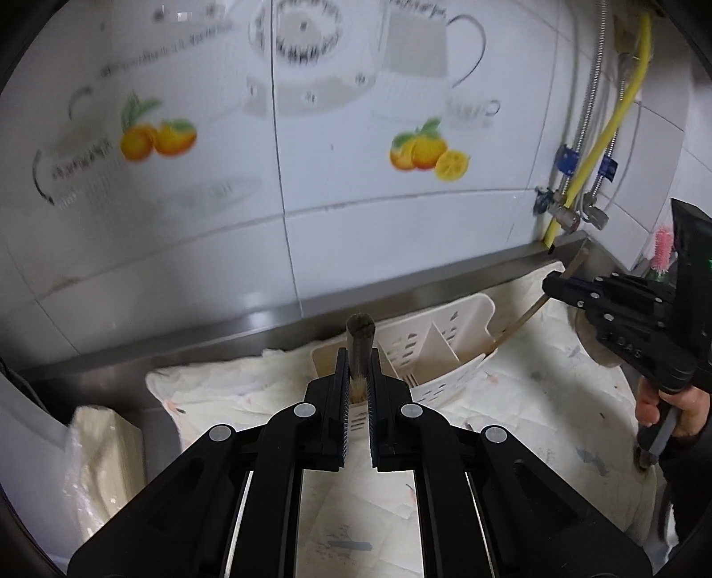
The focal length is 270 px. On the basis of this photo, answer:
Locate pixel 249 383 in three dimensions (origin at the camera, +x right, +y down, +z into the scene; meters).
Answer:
(-0.125, 0.110, 0.284)

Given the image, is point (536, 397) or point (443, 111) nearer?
point (443, 111)

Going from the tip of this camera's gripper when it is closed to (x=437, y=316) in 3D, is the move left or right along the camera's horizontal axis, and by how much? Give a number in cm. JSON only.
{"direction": "right", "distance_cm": 8.0}

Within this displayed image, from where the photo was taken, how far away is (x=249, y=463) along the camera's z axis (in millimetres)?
64

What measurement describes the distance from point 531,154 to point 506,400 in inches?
13.51

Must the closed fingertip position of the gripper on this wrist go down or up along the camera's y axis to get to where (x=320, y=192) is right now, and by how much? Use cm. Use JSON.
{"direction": "up", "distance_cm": 11.8}

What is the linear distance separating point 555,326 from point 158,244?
609 mm

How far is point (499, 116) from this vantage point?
22.9 cm

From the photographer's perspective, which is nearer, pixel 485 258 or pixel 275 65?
pixel 275 65

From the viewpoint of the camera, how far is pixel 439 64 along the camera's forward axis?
0.174m

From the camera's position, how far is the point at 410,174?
0.814 ft

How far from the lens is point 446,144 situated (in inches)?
9.31

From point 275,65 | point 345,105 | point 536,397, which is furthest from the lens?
point 536,397

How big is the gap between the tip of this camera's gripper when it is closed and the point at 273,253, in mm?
161

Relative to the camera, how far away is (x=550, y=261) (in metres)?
0.447

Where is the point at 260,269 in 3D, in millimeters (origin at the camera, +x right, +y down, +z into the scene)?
(-97, -18, 259)

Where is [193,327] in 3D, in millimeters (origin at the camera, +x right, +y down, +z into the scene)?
(-187, 45, 269)

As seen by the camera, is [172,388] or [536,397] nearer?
[172,388]

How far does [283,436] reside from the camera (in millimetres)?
65

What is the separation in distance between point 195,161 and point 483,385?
1.395ft

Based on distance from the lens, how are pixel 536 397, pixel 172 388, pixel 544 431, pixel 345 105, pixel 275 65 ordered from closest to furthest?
pixel 275 65, pixel 345 105, pixel 172 388, pixel 544 431, pixel 536 397

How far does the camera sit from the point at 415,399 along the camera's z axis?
0.740 feet

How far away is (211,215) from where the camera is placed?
0.201 meters

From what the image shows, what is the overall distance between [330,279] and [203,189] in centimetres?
16.8

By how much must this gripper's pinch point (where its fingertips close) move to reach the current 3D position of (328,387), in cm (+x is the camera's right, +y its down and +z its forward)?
(-1.1, 0.1, -3.7)

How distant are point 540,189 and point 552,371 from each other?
0.293 meters

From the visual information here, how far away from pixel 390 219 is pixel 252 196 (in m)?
0.142
